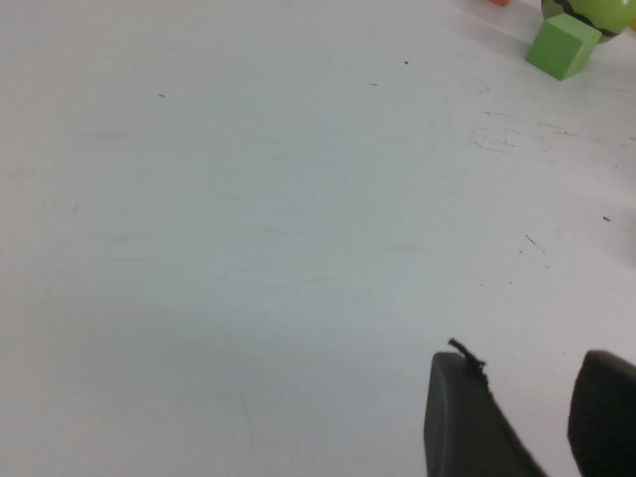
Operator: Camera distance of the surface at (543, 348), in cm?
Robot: 27.3 cm.
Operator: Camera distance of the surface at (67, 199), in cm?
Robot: 27.1 cm.
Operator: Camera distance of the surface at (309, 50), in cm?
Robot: 42.1 cm.
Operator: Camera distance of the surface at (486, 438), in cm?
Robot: 8.3 cm.
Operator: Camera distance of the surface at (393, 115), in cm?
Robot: 38.4 cm.
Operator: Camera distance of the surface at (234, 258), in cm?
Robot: 26.8 cm.
